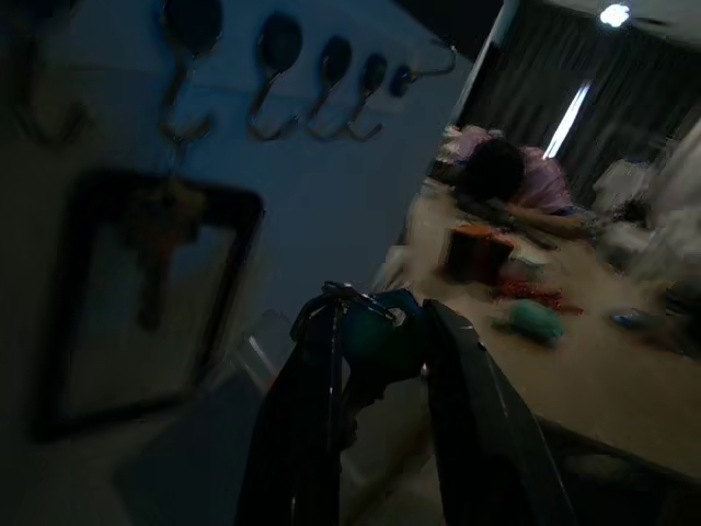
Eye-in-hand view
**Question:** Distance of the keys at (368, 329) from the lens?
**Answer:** 10.4 centimeters.

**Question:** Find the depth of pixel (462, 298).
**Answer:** 77.9 centimeters.

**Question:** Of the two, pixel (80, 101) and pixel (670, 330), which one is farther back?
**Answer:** Pixel (670, 330).

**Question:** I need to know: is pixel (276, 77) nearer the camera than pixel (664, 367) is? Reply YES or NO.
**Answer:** YES.

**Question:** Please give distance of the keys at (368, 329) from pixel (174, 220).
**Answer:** 8.9 centimeters.

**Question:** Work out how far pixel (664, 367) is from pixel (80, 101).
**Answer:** 97.8 centimeters.

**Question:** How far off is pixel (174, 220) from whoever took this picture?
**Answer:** 15.5 centimeters.

